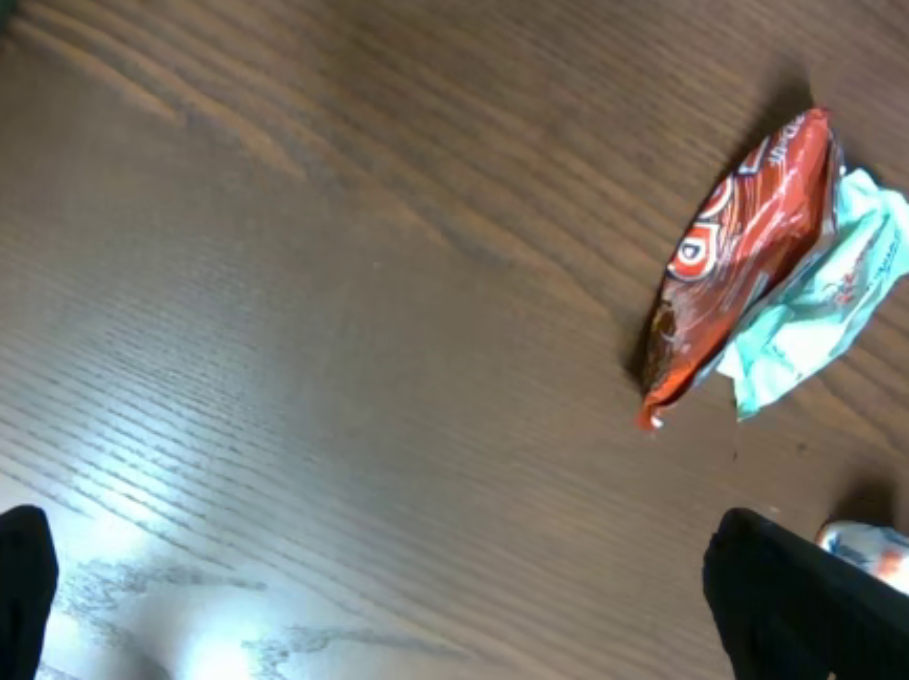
Report the distance the mint-green pouch at (800, 326) lies ahead of the fingertips along the gripper's heading. (Unit: centimeters) Answer: About 19.6 cm along the axis.
how far left or right do the fingers have to go to be in line with the orange-red snack wrapper at (763, 223)
(Unit: centimeters) Answer: Maybe 17.6 cm right.
Project the fingertip-to-orange-red snack wrapper at (763, 223) vector onto the approach axis: how long is it? (Unit: centimeters) Answer: 22.5 cm or so.
To grab the mint-green pouch at (800, 326), do I steer left or right? Answer: right
